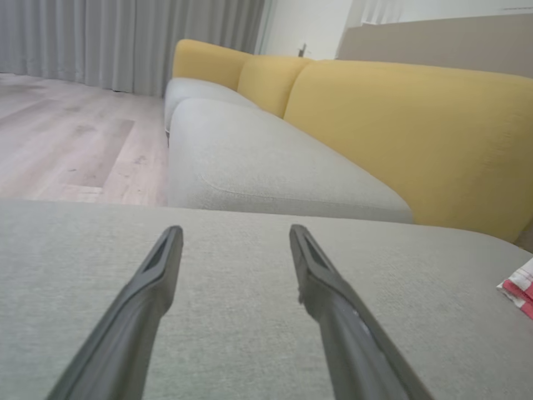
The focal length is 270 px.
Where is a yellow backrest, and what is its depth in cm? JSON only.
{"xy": [464, 135], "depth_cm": 60.4}
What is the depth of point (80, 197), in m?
0.984
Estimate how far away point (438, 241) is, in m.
0.404
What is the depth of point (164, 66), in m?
3.089
